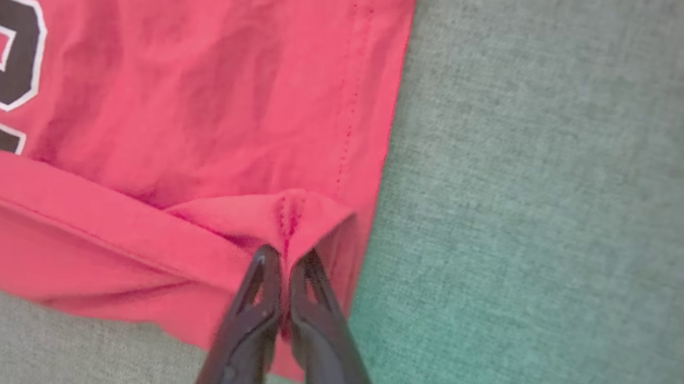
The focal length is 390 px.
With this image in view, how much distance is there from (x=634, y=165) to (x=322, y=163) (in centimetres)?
8.2

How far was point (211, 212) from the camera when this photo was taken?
0.375 feet

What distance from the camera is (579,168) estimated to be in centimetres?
11.5

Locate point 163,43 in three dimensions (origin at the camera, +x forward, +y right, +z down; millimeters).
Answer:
(125, -59, -50)

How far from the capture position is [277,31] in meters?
0.123

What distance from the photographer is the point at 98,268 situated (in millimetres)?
123

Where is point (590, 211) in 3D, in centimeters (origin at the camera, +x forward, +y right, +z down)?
(11.4, 6.6, 0.6)

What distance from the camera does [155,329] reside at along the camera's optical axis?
0.131 metres

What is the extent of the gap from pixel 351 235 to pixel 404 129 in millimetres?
35

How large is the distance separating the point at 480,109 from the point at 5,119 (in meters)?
0.169

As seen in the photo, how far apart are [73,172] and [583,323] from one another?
0.563 feet

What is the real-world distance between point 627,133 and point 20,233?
0.654 feet

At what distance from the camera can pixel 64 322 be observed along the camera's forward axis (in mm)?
138

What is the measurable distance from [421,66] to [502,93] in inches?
0.92

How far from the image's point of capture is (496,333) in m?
0.116

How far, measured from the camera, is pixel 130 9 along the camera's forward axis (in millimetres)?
127

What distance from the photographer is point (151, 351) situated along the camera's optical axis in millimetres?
132

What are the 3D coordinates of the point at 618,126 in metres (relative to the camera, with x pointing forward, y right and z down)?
(0.114, 0.072, -0.017)
